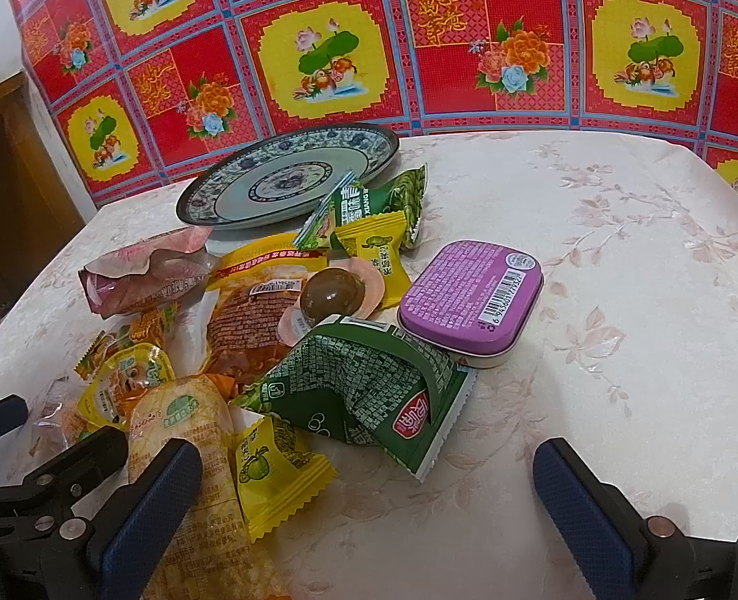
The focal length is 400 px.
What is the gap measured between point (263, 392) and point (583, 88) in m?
0.352

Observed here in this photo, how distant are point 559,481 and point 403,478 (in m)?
0.049

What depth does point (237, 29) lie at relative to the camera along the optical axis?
292 millimetres

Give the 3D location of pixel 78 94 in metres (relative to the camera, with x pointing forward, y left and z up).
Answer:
(0.337, 0.347, 0.255)

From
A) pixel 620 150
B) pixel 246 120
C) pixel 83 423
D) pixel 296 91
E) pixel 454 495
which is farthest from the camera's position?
pixel 246 120

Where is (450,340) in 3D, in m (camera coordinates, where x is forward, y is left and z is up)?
(0.136, -0.028, -0.014)

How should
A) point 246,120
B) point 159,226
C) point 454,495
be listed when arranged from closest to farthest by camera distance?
1. point 454,495
2. point 159,226
3. point 246,120

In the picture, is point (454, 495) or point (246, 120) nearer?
point (454, 495)

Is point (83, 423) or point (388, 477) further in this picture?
point (83, 423)

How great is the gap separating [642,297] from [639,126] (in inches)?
10.03

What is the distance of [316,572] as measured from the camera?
97 mm

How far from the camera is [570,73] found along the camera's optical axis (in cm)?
27.5

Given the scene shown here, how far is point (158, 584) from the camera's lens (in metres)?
0.082

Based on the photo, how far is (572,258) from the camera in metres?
0.173

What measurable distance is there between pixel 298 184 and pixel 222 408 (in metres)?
0.202

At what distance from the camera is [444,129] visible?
1.111ft

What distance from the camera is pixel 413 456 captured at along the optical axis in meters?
0.099

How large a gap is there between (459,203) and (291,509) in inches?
7.45

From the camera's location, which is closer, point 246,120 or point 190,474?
point 190,474

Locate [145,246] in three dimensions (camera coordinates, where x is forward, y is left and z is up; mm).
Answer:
(171, 109, 28)

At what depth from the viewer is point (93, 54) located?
0.993 feet

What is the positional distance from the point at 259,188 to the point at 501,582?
296 millimetres

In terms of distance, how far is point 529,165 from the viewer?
250 mm
